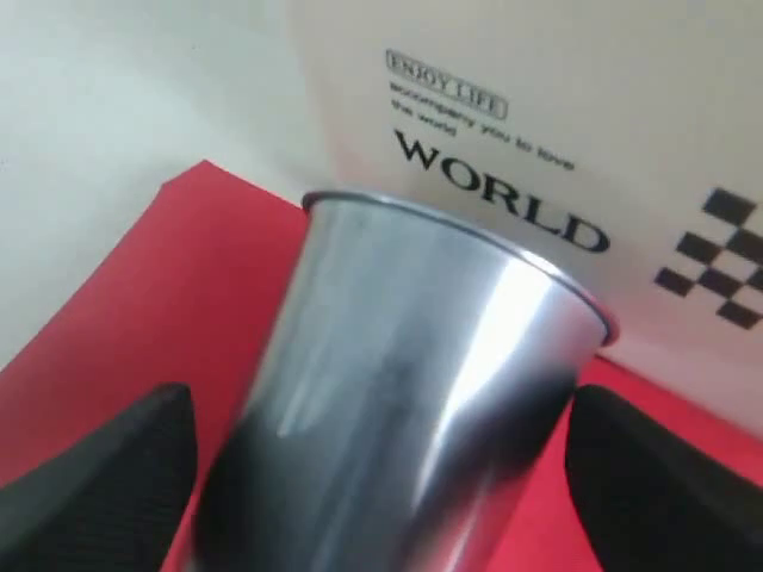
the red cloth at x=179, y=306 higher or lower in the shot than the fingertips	Higher.
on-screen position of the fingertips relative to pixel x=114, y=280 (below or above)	Below.
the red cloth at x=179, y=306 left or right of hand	Left.
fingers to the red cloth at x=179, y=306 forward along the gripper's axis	6.0 centimeters.
